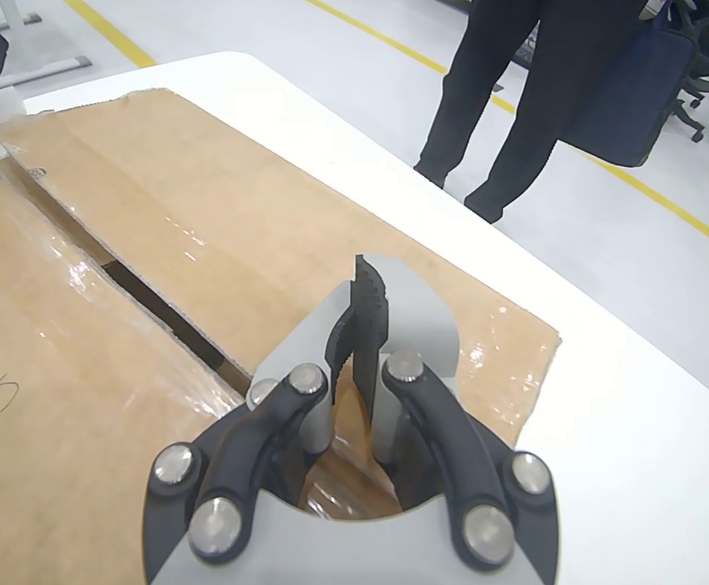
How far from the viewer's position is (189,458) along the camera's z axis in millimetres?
72

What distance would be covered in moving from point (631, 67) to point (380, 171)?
2.596 ft

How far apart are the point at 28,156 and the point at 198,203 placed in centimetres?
9.9

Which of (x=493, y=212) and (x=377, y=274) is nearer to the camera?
(x=377, y=274)

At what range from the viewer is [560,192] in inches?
60.39

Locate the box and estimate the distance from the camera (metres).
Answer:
[210, 217], 0.183 metres

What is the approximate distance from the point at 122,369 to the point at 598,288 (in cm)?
146.8

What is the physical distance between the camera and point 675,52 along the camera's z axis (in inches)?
29.11

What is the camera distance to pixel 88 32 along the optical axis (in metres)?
1.777

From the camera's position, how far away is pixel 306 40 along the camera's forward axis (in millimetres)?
2009

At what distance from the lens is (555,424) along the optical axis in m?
0.321

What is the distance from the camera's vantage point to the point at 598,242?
1.386m

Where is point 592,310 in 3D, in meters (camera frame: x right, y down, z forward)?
(0.269, 0.021, 0.399)

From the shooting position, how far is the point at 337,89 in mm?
1753

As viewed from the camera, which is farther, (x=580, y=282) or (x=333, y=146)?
(x=580, y=282)

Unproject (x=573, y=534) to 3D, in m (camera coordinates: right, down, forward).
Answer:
(0.171, 0.190, 0.272)

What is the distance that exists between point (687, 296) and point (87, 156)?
1796 mm

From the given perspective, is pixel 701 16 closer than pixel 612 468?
No
